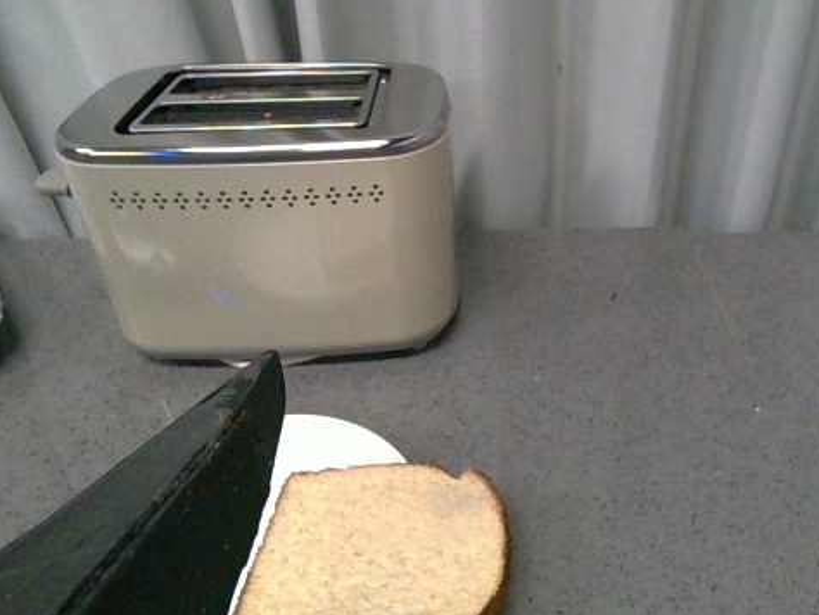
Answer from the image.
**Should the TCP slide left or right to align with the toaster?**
Left

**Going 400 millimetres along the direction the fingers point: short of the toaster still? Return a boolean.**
False

